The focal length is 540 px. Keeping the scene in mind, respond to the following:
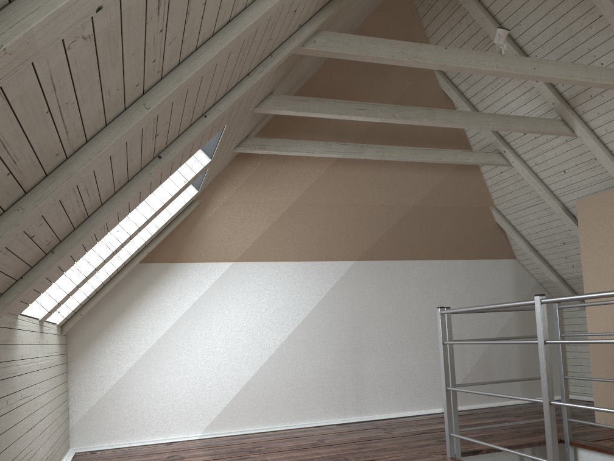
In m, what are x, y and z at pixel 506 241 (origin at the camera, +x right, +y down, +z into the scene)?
(1.76, 0.10, 4.77)

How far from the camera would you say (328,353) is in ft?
13.7

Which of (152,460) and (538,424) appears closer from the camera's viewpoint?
(152,460)

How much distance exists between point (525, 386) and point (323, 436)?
2158 mm

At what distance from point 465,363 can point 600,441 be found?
1.58 m

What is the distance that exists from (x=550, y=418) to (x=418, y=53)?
1.66 m

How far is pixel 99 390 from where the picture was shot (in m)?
3.61

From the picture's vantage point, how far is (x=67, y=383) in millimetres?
3556

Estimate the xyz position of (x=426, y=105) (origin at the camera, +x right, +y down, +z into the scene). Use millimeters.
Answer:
(859, -882, 3999)

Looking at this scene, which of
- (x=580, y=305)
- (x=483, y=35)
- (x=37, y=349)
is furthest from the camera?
(x=483, y=35)

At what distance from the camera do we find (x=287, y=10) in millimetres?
1877

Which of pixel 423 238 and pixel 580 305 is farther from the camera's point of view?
pixel 423 238

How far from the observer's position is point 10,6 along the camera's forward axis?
0.72 m

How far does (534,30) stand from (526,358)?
9.22ft

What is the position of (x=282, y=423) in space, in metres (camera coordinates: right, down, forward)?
(-0.19, 1.47, 3.95)

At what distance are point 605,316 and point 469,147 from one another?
158cm

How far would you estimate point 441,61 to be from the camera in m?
2.51

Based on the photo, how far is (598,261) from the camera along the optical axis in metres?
3.61

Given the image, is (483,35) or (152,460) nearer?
(152,460)

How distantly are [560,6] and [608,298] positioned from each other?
181 cm

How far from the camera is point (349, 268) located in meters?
4.38

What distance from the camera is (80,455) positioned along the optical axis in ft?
11.0

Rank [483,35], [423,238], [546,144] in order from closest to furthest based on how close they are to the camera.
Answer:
[483,35], [546,144], [423,238]
